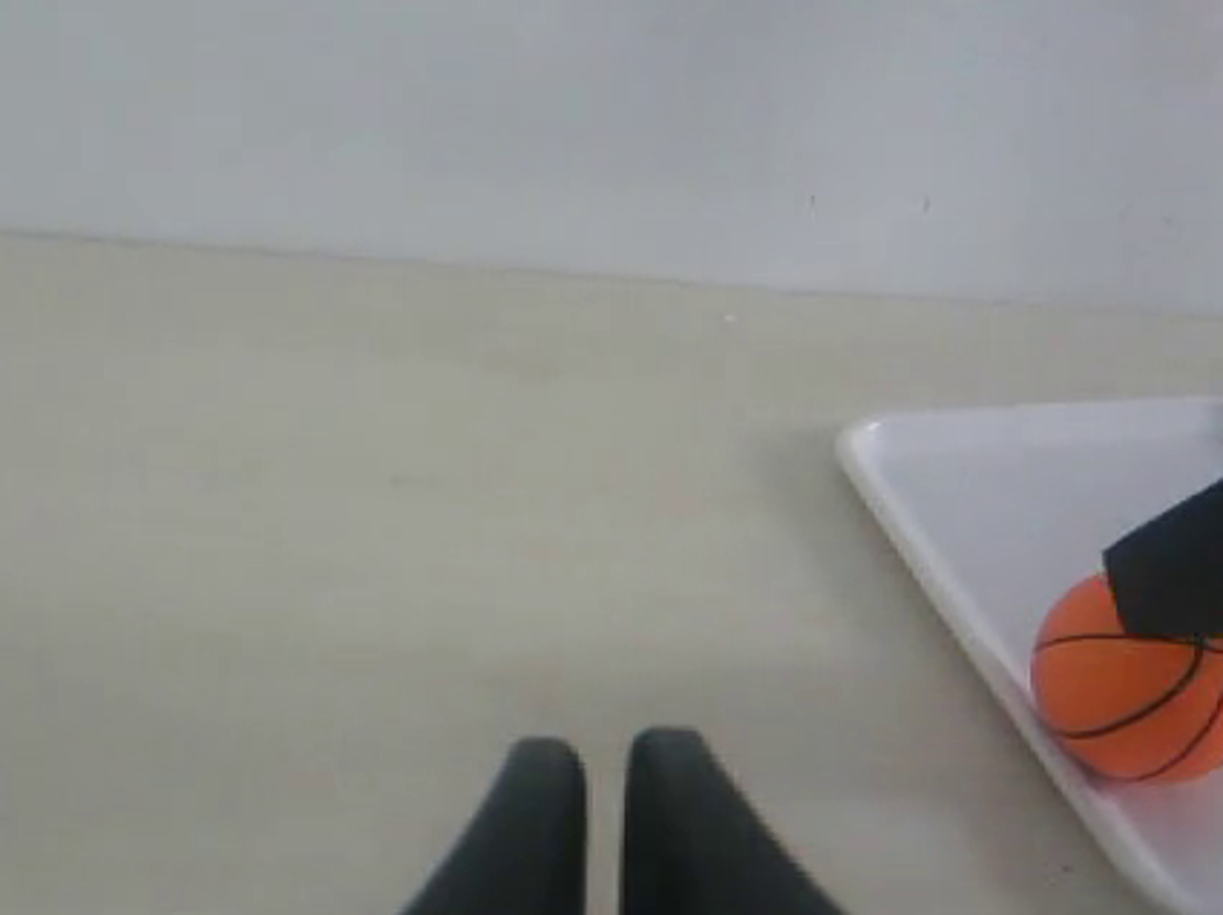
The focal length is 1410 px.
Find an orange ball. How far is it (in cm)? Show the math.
Pixel: (1143, 709)
Endpoints: (1110, 778), (1164, 639)
Apparent span = √((1164 - 1110)² + (778 - 639)²) = 149 px
Real span ≈ 4.3 cm
Distance = focal length · real span / apparent span = 1410 · 4.3 / 149 = 40.7 cm
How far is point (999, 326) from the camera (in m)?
0.693
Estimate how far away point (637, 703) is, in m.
0.428
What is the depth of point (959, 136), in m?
0.660
